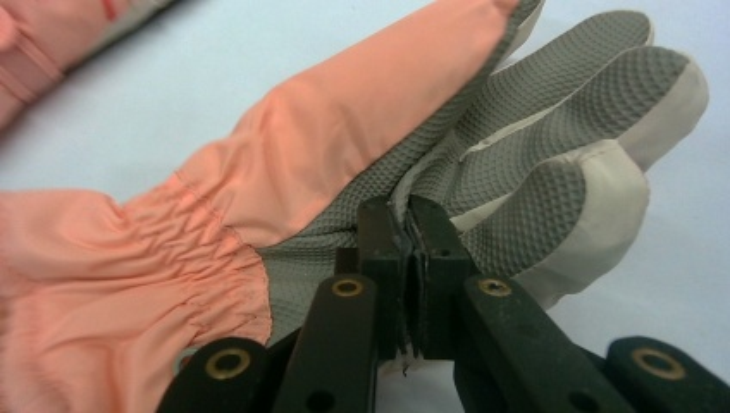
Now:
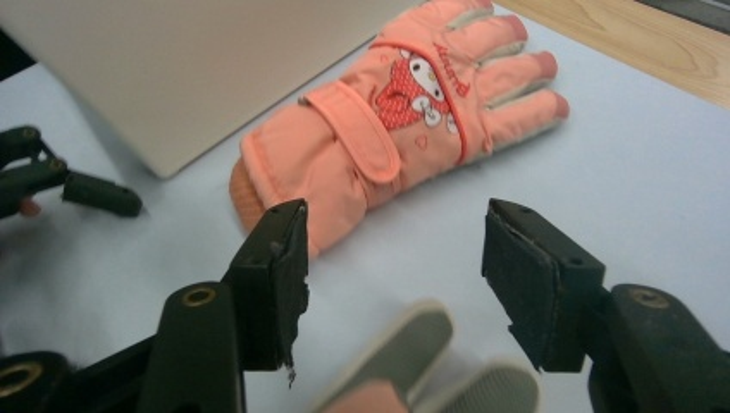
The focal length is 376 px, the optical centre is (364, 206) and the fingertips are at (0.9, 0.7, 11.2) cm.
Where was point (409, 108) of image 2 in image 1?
out of view
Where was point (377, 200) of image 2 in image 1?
[30, 88]
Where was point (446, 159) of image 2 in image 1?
[87, 13]
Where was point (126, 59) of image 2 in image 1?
out of view
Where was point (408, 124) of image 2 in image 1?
out of view
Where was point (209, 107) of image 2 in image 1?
out of view
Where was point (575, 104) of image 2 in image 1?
out of view
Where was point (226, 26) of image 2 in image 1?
out of view
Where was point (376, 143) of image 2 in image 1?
out of view
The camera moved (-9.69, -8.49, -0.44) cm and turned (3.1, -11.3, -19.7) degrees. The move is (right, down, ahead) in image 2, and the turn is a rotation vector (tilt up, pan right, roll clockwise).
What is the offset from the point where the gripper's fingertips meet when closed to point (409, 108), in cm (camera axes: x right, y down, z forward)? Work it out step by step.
Match in image 1: out of view, so can't triangulate
Depth by eye ≈ 19.4 cm
Right of the camera = (x - centre x) × depth / focal length = (409 - 364) × 19.4 / 376 = 2.3 cm
Down from the camera = (y - centre y) × depth / focal length = (108 - 206) × 19.4 / 376 = -5.1 cm
Offset = (right, down, depth) - fingertips = (2.3, -5.1, 19.4) - (0.9, 0.7, 11.2) = (1.4, -5.8, 8.2) cm
Between the fingers? no
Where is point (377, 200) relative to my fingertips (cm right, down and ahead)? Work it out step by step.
Match in image 1: (30, 88)
Lens distortion: small
With the camera's turn undone = (30, 88) rotated by (-3.1, 11.3, 19.7) degrees = (193, 44)
Shift in x = 193 - 377 = -184 px
Pixels from centre = 193 - 364 = -171 px
Depth = (focal length × move right - pixels from centre × move ahead) / shift = (376 × (-9.69) - (-171) × (-0.44)) / (-184) = (-3643.44 - 75.24) / (-184) = -3718.68 / (-184) = 20.2 cm
Right of the camera = (x - centre x) × depth / focal length = (377 - 364) × 20.2 / 376 = 0.7 cm
Down from the camera = (y - centre y) × depth / focal length = (200 - 206) × 20.2 / 376 = -0.3 cm
Offset = (right, down, depth) - fingertips = (0.7, -0.3, 20.2) - (0.9, 0.7, 11.2) = (-0.2, -1.0, 9.0) cm
Between the fingers? no
